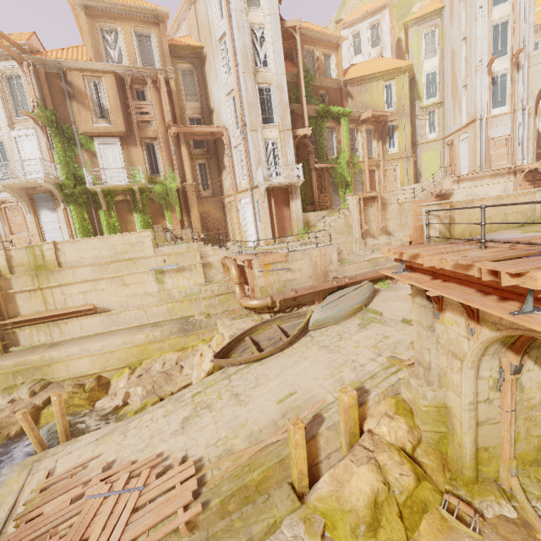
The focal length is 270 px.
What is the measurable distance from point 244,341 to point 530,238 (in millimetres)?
11228

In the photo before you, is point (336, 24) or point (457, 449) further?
point (336, 24)

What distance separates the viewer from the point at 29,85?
1716cm

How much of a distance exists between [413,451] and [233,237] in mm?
20468

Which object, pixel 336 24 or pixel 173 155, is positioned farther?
pixel 336 24

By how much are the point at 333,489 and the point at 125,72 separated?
86.8 ft

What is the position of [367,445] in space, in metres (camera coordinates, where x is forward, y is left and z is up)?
(7.71, -2.76, -5.00)

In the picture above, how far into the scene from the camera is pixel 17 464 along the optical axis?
10391 mm

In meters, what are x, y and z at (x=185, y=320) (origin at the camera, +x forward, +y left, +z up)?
(16.48, 5.18, -3.07)

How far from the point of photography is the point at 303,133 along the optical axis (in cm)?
2119

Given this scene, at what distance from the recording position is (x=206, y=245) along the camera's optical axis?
1817cm

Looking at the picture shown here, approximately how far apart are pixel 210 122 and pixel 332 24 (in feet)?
162

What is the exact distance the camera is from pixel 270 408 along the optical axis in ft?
31.6

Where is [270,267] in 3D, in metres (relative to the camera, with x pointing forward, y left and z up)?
(15.19, -0.02, 0.17)

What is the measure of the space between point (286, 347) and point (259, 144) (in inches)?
586

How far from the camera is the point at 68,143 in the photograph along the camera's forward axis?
61.5 feet

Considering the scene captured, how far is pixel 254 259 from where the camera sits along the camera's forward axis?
14.9 meters

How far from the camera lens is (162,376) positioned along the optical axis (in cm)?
1383

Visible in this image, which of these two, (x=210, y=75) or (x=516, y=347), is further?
(x=210, y=75)

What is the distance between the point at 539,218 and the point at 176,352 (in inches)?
665

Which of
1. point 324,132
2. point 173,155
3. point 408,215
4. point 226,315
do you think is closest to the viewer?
point 226,315

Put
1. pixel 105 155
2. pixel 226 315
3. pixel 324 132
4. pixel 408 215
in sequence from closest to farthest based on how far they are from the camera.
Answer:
pixel 226 315
pixel 105 155
pixel 408 215
pixel 324 132

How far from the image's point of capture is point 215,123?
2348 cm
